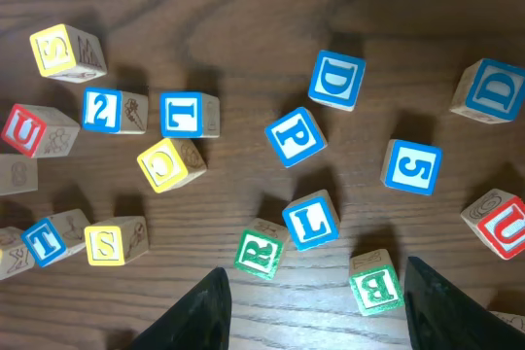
Sideways move to line up with the block at (x=68, y=52), please. Use cm. Reply in plain English. About 16.8 centimeters left.
how far sideways is the yellow cube at (x=171, y=163) from the tool tip
Use cm. Reply in plain English. Just about 9.4 centimeters left.
How far does the TCP still need to travel forward to reach the level of the block at (x=68, y=52), in cm? Reply in plain English. Roughly 16.0 centimeters.
